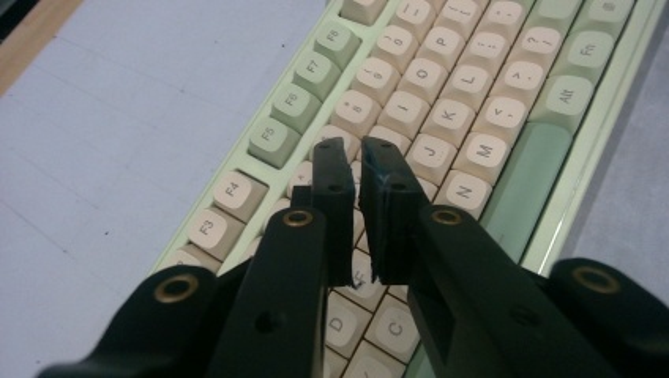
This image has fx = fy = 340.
The 3D distance between the spot at (630, 270) and the spot at (51, 235) comes to 11.8 inches.
Looking at the spot at (649, 129) and the spot at (68, 109), the one further back is the spot at (68, 109).
Out of the spot at (630, 270) and the spot at (51, 235), closest to the camera is the spot at (630, 270).
The camera sees the spot at (474, 166) at a depth of 5.3 inches.
In this image, the depth of the spot at (444, 63) is roughly 6.0 inches.
Relative to the camera, the spot at (231, 169) sits at a depth of 6.2 inches.
The segment joining the spot at (231, 169) and the spot at (474, 166) has a length of 4.1 inches.
